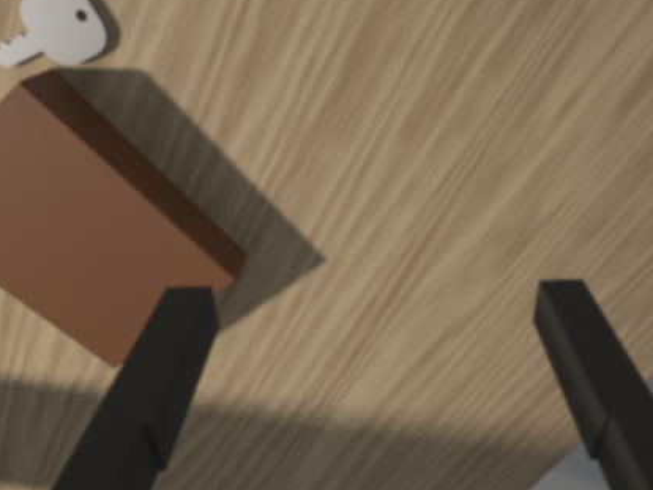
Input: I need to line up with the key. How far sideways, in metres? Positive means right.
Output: -0.112
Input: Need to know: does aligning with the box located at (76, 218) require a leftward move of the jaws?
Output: Yes
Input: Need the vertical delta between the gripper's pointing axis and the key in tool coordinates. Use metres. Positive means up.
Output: 0.039
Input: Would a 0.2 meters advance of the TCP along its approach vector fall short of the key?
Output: No
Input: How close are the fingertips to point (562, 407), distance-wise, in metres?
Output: 0.222
